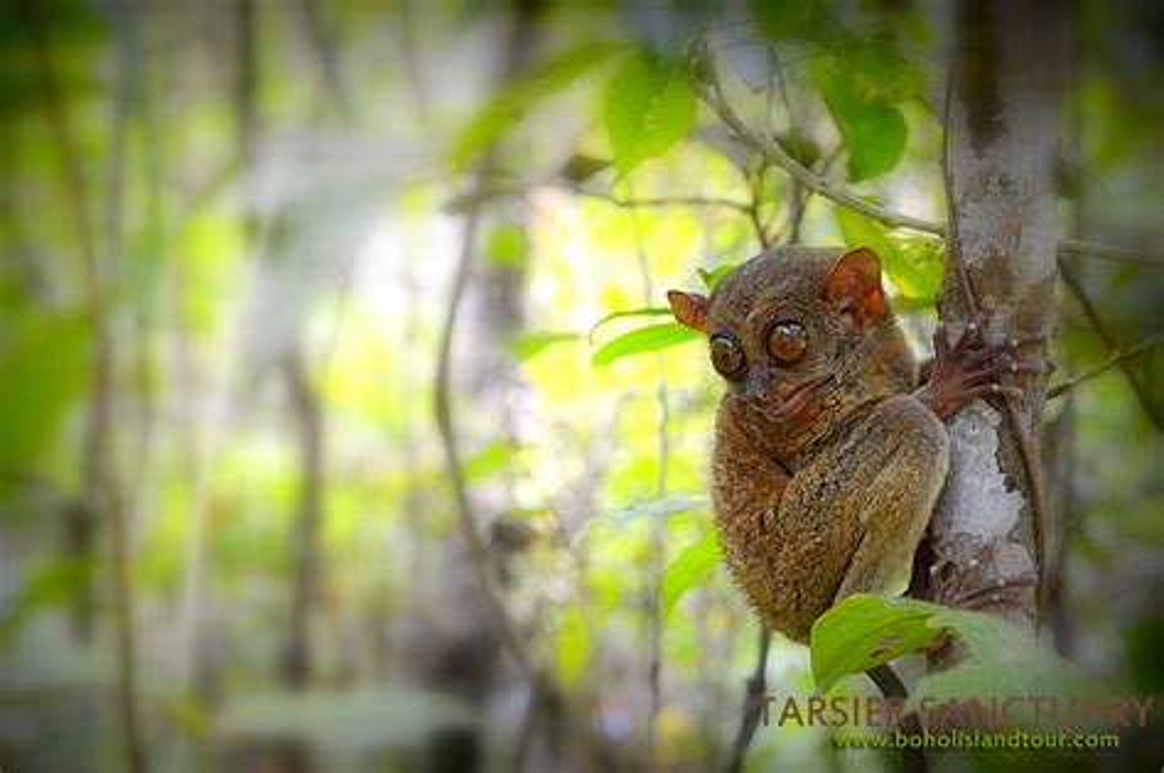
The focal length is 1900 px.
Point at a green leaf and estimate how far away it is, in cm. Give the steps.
Position in the image: (917, 629)
Endpoints: (814, 629), (1086, 685)
Size in pixels = sqrt((1086 - 814)**2 + (685 - 629)**2) = 278 px
Physical size ~ 7.5 cm
Distance = focal length * physical size / size in pixels = 1900 * 7.5 / 278 = 51.3 cm
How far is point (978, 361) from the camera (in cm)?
57.4
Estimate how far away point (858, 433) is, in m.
0.646
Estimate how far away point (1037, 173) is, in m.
0.573
